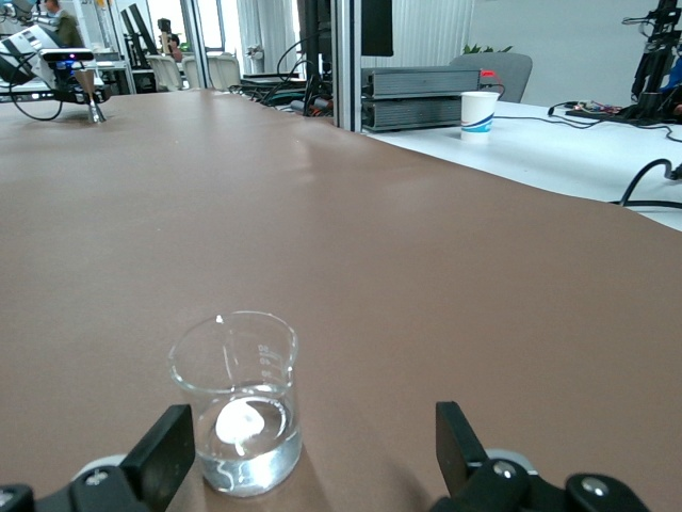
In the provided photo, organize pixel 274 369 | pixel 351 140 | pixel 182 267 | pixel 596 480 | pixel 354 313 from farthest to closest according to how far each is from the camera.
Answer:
pixel 351 140 → pixel 182 267 → pixel 354 313 → pixel 274 369 → pixel 596 480

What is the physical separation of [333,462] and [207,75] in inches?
70.67

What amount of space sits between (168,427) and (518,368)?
0.594 ft

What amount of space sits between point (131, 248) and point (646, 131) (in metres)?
0.987

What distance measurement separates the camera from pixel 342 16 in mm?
688

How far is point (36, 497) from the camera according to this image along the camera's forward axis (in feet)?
0.545

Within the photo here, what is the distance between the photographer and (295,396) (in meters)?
0.208

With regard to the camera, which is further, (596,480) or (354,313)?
(354,313)

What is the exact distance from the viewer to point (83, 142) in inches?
31.02

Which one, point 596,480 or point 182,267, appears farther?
point 182,267

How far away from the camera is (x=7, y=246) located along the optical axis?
37.6 centimetres

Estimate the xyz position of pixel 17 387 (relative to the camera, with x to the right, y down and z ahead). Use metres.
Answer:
(-0.175, 0.070, 0.219)

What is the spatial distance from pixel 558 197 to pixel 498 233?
137 mm

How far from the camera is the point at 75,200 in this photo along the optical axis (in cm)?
48.9

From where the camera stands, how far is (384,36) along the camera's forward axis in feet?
3.505

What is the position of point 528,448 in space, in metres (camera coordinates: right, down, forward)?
(0.083, 0.086, 0.184)

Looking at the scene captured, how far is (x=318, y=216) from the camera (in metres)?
0.430
